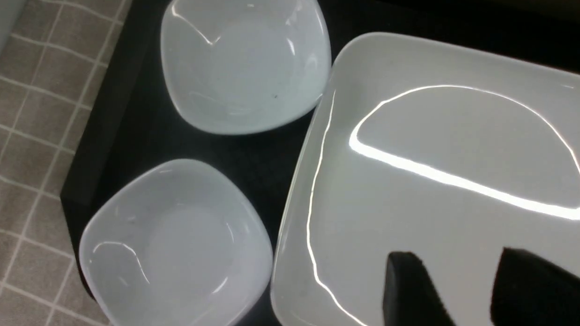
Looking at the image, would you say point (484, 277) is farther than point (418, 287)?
Yes

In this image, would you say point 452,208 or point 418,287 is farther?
point 452,208

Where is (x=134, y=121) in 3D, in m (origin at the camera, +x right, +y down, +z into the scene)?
(-0.121, -0.032, 0.336)

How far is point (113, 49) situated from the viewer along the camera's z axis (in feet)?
1.196

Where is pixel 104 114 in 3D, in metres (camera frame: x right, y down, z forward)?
(-0.140, -0.037, 0.327)

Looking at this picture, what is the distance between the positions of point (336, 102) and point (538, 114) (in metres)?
0.149

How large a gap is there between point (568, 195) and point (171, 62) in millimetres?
309

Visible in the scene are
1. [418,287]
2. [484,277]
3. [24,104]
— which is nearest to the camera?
[418,287]

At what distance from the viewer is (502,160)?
31.1 cm

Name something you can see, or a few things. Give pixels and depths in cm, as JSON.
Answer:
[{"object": "plate", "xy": [437, 192], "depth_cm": 31.3}]

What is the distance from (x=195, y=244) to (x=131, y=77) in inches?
5.36

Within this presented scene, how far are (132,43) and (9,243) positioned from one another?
18.8cm

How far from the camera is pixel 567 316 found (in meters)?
0.081

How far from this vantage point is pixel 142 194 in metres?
0.318

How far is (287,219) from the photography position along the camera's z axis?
0.315 m

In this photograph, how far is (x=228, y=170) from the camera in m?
0.335

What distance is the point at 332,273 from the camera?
31.1 centimetres

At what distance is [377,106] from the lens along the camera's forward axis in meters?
0.329
